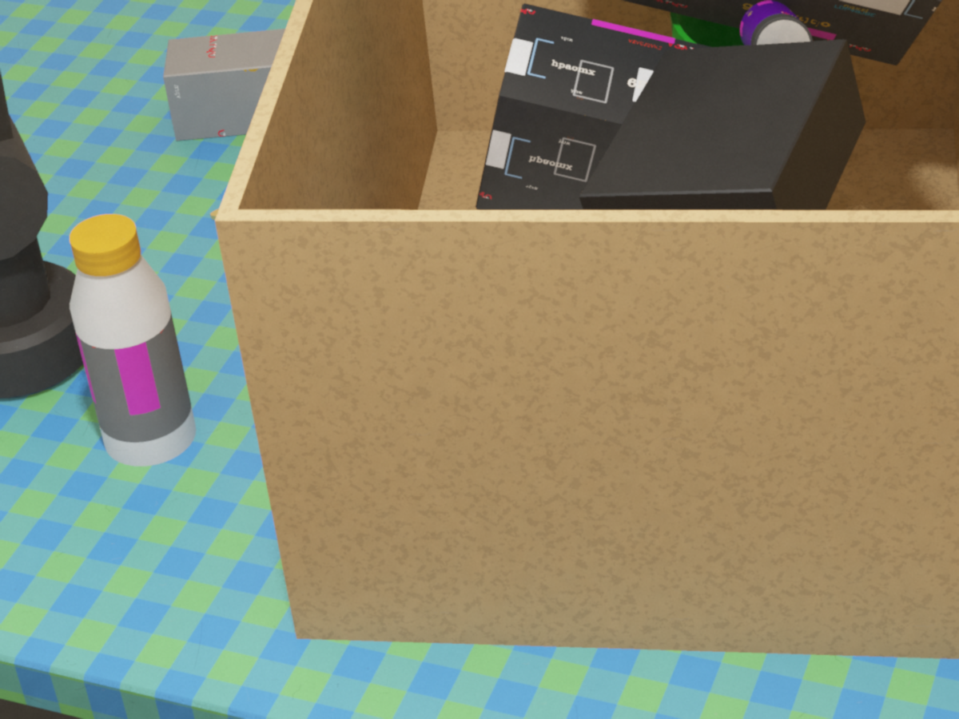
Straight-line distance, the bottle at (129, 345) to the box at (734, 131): 301 mm.
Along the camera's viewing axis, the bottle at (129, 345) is 1000 mm out.
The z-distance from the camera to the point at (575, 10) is 1186 mm.
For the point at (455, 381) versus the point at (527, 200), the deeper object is the point at (527, 200).
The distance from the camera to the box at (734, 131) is 873 mm.
